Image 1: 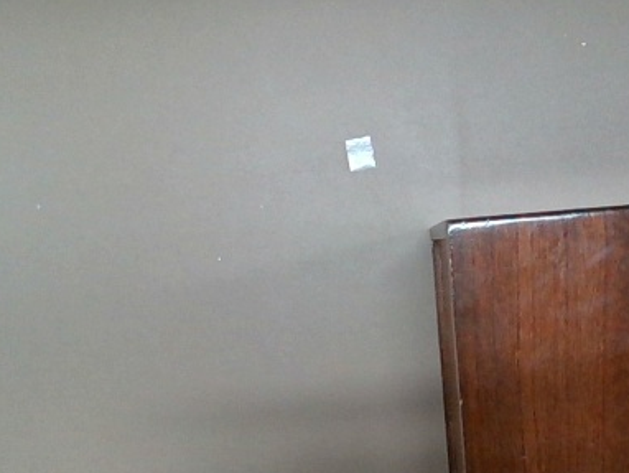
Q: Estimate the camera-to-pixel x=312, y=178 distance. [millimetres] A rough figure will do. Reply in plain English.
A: Depth: 608 mm.
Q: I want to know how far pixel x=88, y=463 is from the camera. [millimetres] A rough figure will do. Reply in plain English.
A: Its depth is about 631 mm.
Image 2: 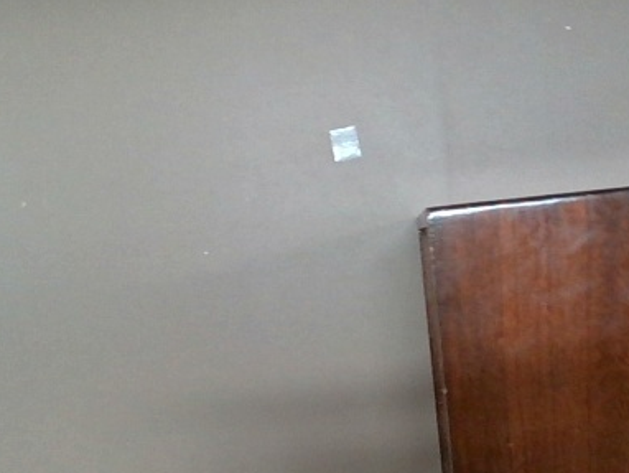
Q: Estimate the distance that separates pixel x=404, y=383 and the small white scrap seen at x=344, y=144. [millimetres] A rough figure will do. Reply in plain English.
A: I get 231 mm.
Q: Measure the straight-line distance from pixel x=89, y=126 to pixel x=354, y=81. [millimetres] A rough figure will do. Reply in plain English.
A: Looks like 254 mm.
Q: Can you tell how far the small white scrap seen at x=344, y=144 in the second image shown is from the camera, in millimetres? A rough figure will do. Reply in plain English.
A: It's about 600 mm away.
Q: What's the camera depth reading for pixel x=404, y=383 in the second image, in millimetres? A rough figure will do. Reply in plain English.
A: Around 593 mm.
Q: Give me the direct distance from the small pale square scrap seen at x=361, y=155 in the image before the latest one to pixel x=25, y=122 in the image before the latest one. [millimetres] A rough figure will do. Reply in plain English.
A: Looks like 324 mm.
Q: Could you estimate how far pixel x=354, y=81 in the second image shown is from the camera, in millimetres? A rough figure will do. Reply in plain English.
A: 599 mm, roughly.
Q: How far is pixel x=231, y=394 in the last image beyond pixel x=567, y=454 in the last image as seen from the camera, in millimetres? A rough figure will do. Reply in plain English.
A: 238 mm more distance.
